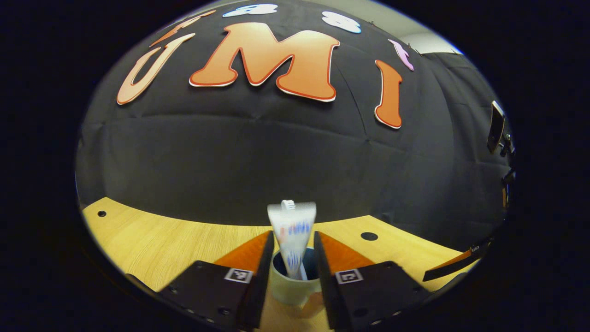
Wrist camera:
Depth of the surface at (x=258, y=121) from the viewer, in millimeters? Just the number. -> 320
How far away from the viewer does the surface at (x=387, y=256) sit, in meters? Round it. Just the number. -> 0.27
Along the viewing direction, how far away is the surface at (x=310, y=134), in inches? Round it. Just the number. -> 14
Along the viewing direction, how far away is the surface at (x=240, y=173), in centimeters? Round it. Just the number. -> 34
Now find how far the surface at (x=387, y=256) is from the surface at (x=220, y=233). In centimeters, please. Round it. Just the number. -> 46
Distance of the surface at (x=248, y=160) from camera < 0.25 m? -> No.
